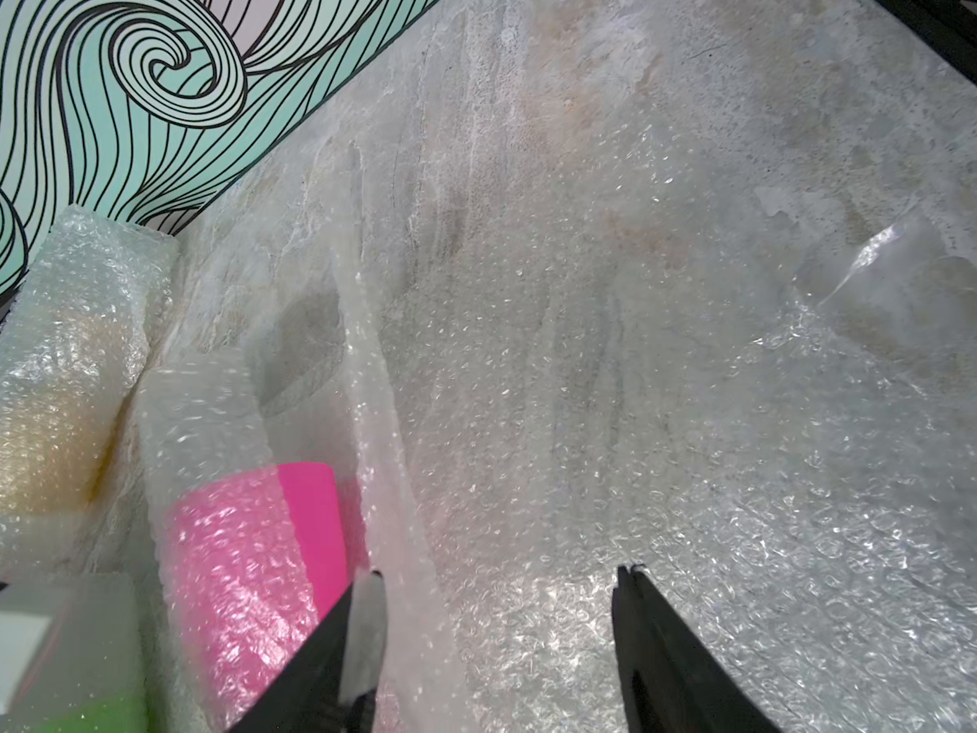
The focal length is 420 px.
- Tell me how far the end effector's fingertips are from the bubble wrap at <690, 409>.
- 5.9 in
